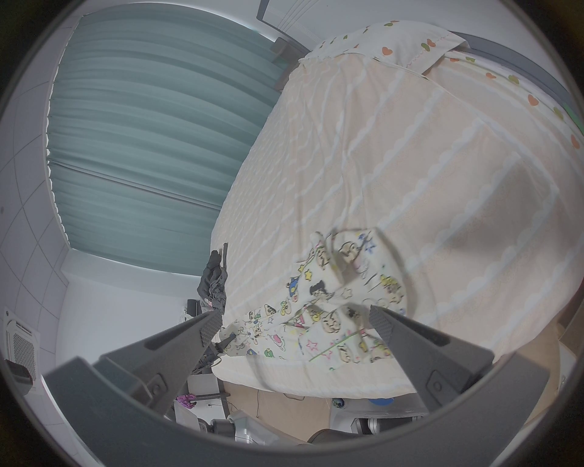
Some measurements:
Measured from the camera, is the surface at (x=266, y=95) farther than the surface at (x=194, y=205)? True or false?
false
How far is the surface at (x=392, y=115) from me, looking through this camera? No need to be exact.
Looks like 20 centimeters.
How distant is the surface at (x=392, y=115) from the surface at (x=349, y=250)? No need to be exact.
My estimate is 26 centimeters.
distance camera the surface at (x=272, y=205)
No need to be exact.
Depth: 58 centimeters.
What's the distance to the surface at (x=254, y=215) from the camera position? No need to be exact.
It's about 72 centimeters away.
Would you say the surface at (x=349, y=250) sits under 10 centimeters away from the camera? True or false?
false
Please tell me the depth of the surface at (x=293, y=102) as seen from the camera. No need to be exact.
Looks like 49 centimeters.
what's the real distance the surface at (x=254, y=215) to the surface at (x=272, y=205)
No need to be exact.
Just about 18 centimeters.
